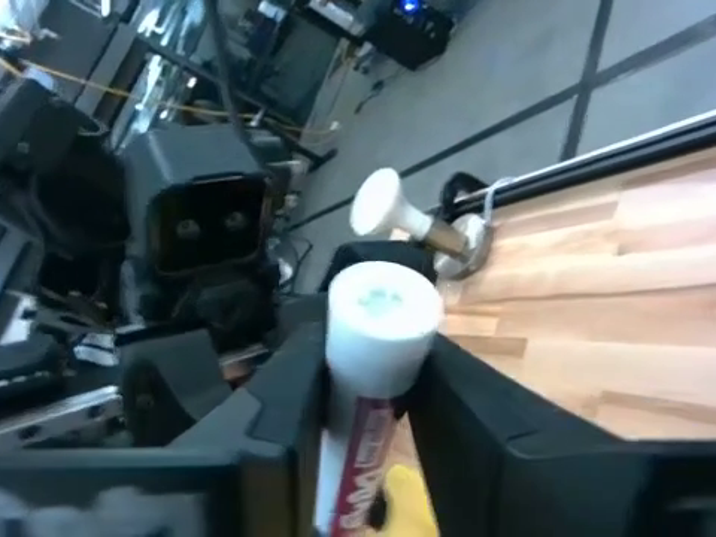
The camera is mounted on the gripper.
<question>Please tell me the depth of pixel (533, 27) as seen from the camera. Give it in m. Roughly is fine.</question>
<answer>~2.50 m</answer>
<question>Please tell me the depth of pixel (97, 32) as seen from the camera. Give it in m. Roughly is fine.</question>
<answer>~3.81 m</answer>
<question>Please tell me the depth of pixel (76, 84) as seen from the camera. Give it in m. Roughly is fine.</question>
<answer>~3.75 m</answer>
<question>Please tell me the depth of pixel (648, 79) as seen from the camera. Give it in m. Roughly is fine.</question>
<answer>~1.70 m</answer>
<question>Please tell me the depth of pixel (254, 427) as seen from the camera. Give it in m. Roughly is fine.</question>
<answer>~0.06 m</answer>
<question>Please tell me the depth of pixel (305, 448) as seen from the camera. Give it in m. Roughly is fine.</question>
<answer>~0.07 m</answer>
